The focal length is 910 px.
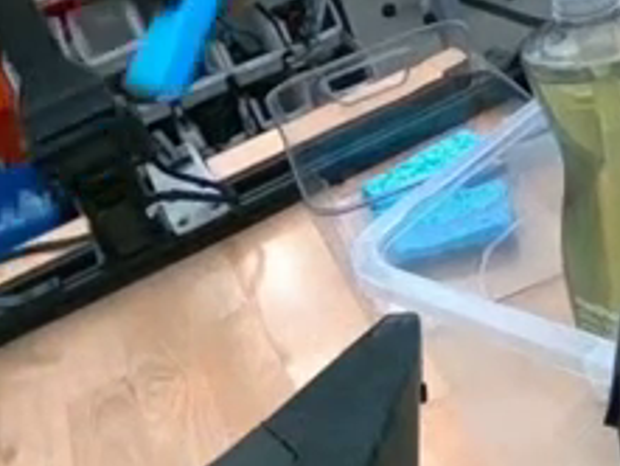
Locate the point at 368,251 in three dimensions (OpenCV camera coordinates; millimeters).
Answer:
(25, 7, 374)

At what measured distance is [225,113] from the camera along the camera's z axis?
270.9 centimetres

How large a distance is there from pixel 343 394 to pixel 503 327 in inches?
9.27

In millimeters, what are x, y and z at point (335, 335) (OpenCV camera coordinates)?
(19, 67, 602)

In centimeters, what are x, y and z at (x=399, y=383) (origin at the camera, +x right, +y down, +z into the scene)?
(0.9, 1.4, 8.4)

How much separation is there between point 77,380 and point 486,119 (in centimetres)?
39.8

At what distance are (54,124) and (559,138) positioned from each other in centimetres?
45.6

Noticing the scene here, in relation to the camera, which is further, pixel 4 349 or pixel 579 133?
pixel 4 349

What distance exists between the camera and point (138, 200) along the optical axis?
30.15 inches

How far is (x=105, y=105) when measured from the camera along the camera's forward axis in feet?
2.350

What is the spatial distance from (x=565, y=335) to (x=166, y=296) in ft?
1.607

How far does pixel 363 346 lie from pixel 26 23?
65.6 cm

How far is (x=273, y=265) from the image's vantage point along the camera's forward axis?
2.365 ft

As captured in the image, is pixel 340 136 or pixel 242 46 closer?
pixel 340 136

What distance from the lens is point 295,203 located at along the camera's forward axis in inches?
31.66

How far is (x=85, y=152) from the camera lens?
0.721 m

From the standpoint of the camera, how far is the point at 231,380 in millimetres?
604

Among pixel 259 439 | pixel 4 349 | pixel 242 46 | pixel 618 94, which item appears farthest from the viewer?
pixel 242 46

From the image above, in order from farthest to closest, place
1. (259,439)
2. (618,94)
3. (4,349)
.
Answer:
(4,349) > (618,94) > (259,439)

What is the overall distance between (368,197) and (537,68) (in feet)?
1.290

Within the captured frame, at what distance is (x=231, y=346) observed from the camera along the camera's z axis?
64.1 cm

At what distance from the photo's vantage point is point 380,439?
0.238 ft
